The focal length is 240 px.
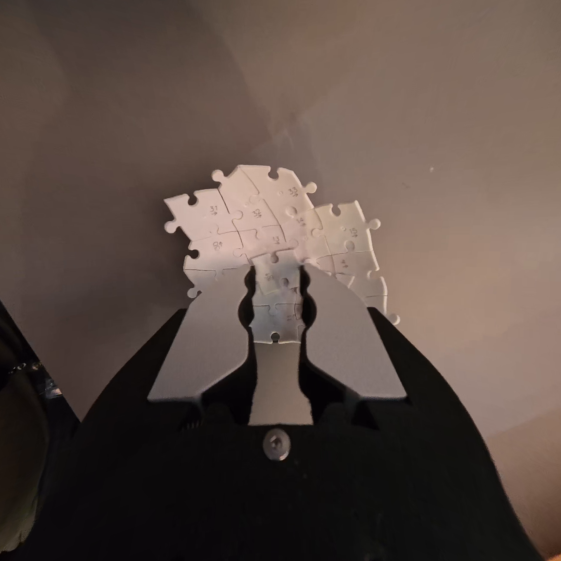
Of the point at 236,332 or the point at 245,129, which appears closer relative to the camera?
the point at 236,332

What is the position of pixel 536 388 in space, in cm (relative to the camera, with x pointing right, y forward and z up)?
(18.6, 17.1, -7.9)

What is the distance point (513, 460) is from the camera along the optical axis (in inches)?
6.93

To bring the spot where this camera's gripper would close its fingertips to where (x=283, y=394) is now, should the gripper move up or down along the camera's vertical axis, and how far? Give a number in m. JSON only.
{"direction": "down", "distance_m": 0.088}

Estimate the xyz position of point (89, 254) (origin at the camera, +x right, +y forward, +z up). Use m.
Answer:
(-0.124, 0.152, 0.017)

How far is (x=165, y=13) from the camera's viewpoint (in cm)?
14.0

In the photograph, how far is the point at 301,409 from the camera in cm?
16.8

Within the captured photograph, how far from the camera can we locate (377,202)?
15.5 cm

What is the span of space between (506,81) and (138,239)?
0.257 m

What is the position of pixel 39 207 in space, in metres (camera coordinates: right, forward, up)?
(-0.152, 0.148, 0.046)

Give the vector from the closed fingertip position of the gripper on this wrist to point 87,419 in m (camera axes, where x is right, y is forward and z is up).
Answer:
(-0.047, -0.087, -0.041)

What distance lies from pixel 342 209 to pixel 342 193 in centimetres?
3.6

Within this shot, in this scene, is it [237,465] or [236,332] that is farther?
[236,332]

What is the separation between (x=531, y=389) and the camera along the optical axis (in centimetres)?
17.1

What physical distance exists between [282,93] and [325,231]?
3.69 inches

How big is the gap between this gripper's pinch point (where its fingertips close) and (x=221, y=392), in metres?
0.089

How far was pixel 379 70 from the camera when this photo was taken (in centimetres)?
14.7

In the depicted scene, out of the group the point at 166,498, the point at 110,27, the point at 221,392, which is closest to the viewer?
the point at 166,498

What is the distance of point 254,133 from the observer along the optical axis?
0.487 ft

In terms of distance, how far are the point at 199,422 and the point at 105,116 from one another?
182mm

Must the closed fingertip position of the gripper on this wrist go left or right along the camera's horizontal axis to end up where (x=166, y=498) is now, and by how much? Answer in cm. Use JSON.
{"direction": "left", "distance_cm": 2.0}

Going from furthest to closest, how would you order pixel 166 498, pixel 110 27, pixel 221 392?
pixel 110 27, pixel 221 392, pixel 166 498

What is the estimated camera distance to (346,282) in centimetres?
13.5

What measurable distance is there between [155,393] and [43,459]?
341mm

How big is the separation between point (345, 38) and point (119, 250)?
0.194 metres

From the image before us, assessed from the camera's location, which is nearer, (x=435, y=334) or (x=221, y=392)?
(x=221, y=392)

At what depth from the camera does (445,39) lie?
0.480 feet
